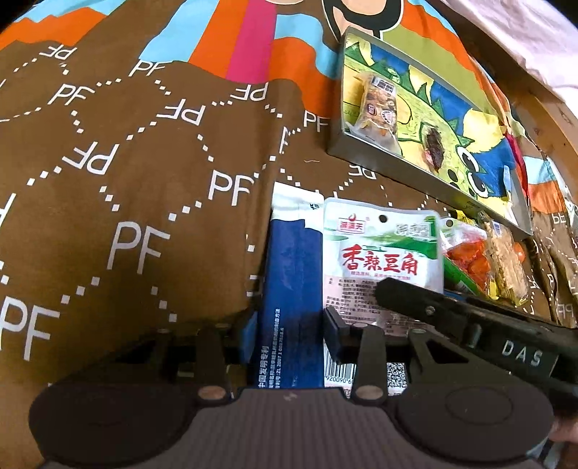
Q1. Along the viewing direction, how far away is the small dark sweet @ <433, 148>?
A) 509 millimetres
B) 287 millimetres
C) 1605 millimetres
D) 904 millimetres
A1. B)

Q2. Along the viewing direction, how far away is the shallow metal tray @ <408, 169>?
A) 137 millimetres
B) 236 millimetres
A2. B)

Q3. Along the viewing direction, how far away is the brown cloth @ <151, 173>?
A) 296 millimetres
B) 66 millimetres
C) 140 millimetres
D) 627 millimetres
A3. C)

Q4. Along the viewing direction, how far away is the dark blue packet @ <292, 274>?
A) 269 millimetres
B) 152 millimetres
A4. B)

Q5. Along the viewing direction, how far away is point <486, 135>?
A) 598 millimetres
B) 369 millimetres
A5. B)

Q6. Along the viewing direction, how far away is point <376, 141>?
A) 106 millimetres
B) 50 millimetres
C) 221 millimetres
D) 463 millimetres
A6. C)

